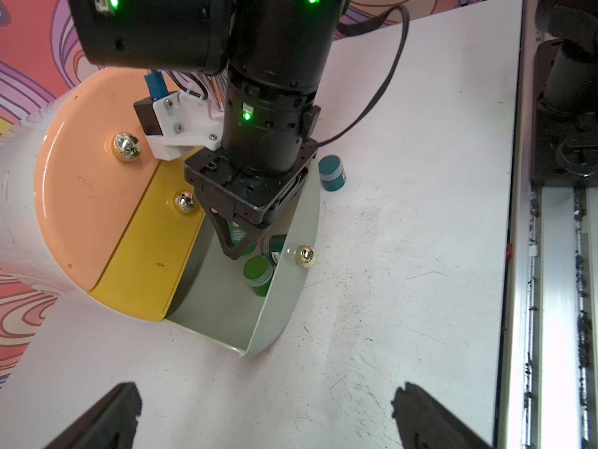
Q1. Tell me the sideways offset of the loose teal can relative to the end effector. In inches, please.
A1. Right: 3.4 inches

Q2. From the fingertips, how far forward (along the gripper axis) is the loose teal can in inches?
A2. 11.7 inches

